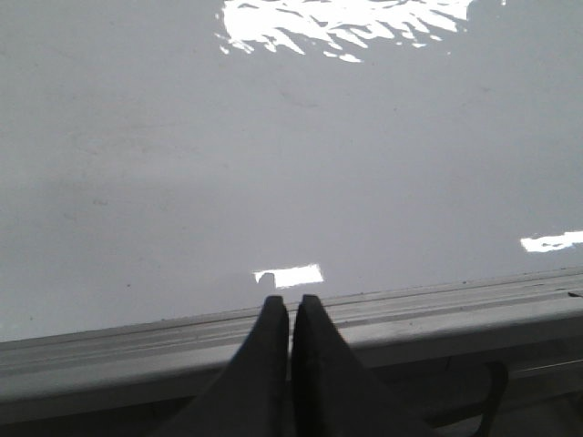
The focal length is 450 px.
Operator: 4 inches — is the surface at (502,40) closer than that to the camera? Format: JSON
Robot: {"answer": false}
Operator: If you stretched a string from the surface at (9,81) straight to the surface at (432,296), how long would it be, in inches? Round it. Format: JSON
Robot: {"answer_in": 7}
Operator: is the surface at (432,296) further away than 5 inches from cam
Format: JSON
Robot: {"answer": true}
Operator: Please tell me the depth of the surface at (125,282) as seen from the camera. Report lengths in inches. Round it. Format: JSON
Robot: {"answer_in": 7}
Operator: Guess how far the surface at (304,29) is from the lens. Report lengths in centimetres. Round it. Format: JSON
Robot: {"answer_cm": 20}
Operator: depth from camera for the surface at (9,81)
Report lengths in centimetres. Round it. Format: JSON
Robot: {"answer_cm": 18}
